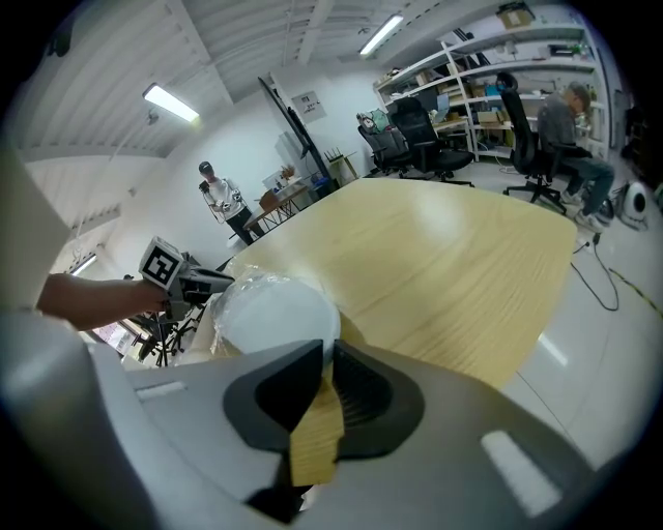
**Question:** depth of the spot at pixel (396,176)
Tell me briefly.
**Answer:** The depth is 264.7cm.

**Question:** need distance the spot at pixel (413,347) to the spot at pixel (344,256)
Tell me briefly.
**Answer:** Close to 15.4cm.

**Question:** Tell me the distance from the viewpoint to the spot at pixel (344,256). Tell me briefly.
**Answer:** Roughly 23.1cm from the viewpoint.

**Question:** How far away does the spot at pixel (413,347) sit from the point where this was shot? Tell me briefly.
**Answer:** 10.3cm from the camera.

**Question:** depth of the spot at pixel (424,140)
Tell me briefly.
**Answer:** 126.3cm from the camera.

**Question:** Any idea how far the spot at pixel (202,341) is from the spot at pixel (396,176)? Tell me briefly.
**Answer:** Close to 336.9cm.

